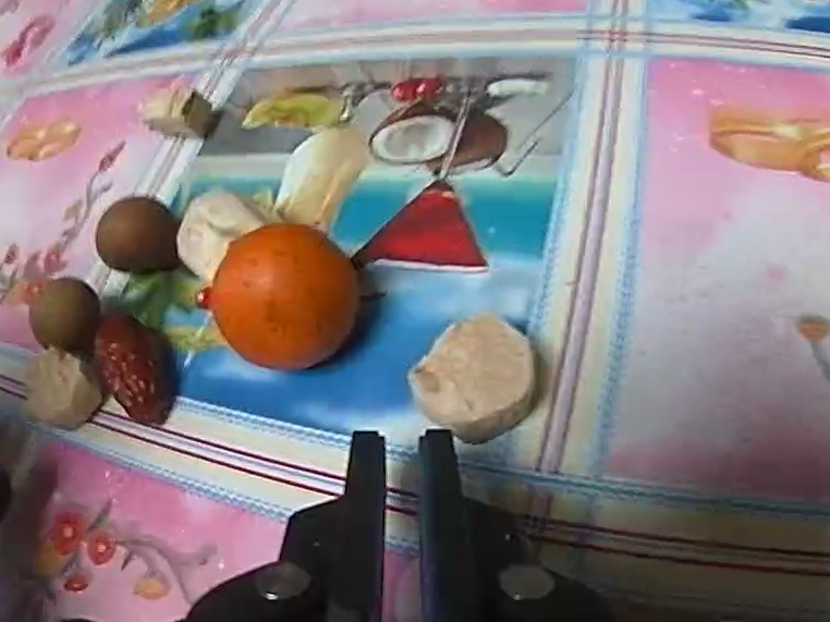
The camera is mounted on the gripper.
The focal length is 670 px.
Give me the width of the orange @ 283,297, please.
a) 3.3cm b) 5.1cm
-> a
